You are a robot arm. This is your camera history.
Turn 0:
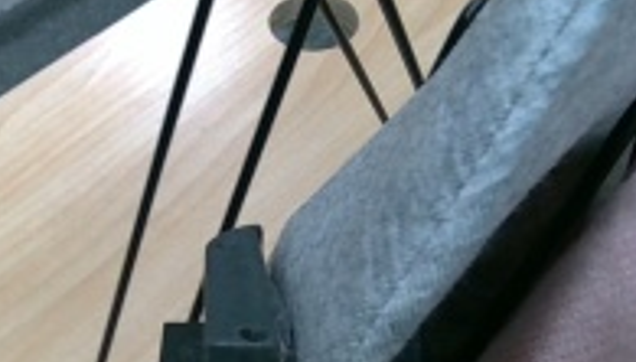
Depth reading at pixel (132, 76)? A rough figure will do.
approx. 38 cm
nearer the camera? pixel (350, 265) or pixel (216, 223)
pixel (350, 265)
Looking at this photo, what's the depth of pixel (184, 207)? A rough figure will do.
approx. 32 cm
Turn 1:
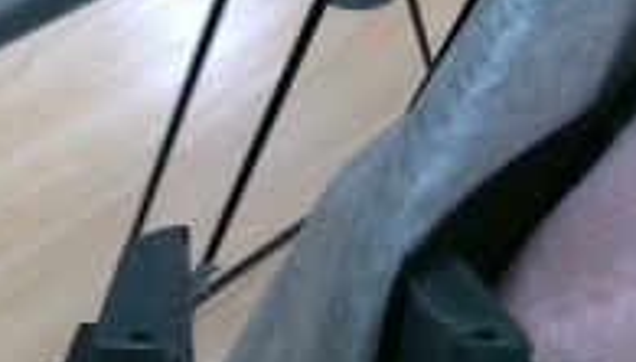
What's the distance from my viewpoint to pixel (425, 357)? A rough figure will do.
approx. 8 cm
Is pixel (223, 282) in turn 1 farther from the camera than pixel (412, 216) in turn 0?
yes
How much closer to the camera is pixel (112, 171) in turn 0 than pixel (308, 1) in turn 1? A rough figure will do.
6 cm
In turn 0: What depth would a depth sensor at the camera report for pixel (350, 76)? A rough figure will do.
approx. 38 cm
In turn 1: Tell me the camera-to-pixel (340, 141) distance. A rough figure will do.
approx. 33 cm
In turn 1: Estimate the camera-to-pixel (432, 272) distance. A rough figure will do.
approx. 9 cm
